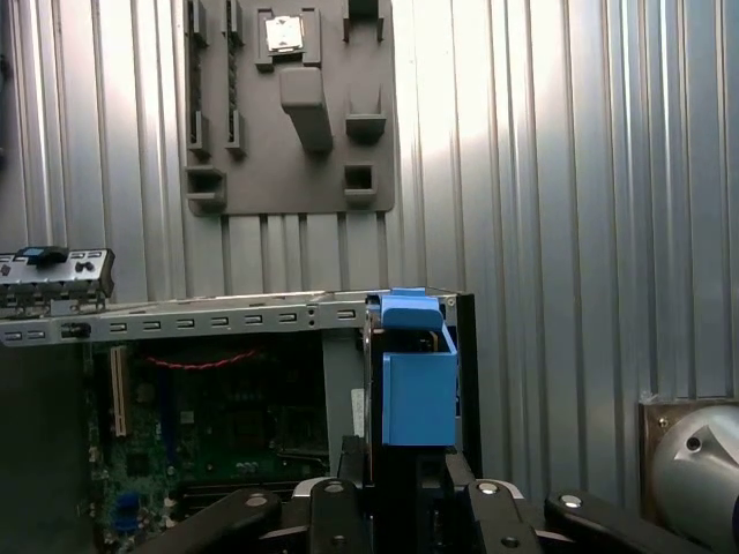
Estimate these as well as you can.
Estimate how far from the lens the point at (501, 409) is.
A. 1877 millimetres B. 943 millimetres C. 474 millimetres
C
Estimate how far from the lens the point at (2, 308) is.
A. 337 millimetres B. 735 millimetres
A
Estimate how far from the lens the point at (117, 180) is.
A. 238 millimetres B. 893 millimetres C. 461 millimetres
C
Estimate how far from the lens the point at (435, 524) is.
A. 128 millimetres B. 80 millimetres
A
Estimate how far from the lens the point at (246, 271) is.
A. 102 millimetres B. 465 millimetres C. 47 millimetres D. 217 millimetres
B
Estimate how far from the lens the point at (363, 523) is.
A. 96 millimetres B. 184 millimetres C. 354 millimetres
A
